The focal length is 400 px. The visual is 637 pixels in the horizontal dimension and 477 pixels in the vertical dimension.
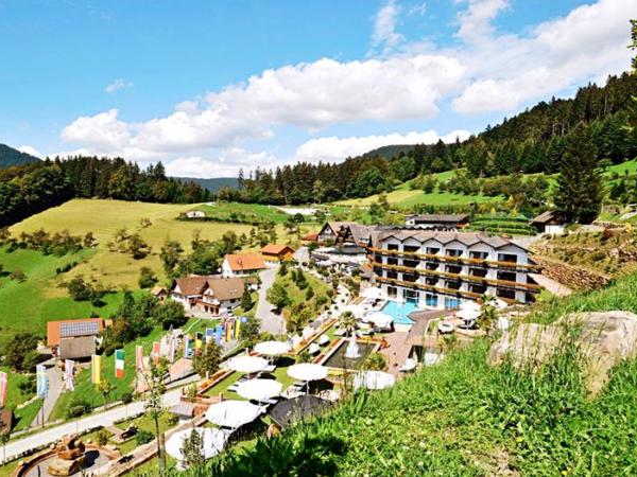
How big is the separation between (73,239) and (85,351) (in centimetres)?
4006

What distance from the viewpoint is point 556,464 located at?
3912 millimetres

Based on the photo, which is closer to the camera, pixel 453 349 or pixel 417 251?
pixel 453 349

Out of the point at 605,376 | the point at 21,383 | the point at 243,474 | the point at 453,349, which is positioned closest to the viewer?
the point at 243,474

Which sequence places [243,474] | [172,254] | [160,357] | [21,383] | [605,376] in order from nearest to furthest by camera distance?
[243,474] → [605,376] → [160,357] → [21,383] → [172,254]

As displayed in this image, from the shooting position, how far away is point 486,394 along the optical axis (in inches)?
196

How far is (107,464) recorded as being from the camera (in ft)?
51.1

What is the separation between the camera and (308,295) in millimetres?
44766

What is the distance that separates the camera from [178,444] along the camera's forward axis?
13514mm

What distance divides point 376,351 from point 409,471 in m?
21.6

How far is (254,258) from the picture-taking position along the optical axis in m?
62.2

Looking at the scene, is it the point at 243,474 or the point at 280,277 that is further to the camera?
the point at 280,277

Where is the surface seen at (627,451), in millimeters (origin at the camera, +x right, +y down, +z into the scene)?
(3011, 2073, 3962)

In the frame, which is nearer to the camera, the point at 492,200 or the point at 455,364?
the point at 455,364

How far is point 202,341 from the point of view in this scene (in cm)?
3673

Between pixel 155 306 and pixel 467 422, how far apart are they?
1975 inches

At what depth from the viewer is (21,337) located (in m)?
44.8

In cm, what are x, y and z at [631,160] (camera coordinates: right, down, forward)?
(5736, -1431, 7474)

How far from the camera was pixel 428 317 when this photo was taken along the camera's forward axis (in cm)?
2957

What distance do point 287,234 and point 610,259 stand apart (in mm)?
54384

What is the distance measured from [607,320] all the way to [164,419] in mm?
20186

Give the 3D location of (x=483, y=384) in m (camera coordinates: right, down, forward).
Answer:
(2.13, 1.89, 5.23)

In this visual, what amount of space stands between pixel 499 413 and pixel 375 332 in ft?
86.3
